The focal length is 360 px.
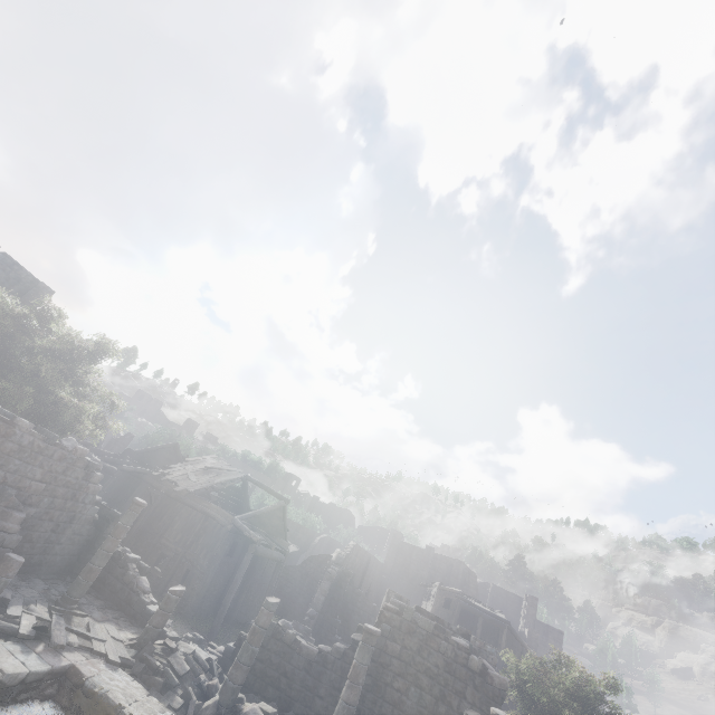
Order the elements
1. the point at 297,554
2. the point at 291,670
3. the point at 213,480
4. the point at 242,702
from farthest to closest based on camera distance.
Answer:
1. the point at 297,554
2. the point at 213,480
3. the point at 291,670
4. the point at 242,702

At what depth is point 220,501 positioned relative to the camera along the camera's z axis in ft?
112

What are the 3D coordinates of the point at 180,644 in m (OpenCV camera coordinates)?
(-6.28, 10.17, 12.69)

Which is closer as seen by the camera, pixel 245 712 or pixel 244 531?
pixel 245 712

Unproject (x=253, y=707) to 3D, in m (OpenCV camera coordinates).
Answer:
(-3.13, 10.49, 10.70)

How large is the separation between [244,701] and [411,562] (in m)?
45.7

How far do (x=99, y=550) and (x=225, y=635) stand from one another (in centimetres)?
1249

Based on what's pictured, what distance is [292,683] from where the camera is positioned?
1304 cm

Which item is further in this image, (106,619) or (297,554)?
(297,554)

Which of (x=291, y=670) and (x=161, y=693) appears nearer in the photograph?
(x=161, y=693)

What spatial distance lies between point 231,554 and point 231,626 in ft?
15.2

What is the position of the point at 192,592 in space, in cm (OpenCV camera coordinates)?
(-988, 1410, 2144)

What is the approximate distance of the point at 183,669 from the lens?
11.5 metres

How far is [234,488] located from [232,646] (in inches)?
775

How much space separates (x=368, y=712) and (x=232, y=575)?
1453 centimetres

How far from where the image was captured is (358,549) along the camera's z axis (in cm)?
3941

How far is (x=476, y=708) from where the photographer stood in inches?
483

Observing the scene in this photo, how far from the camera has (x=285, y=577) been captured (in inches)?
1430

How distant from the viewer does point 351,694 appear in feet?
35.3

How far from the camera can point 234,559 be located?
2386 cm

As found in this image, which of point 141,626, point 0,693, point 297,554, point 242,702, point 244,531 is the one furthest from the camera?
point 297,554

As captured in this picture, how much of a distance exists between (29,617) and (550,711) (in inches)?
992

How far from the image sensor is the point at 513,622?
171ft
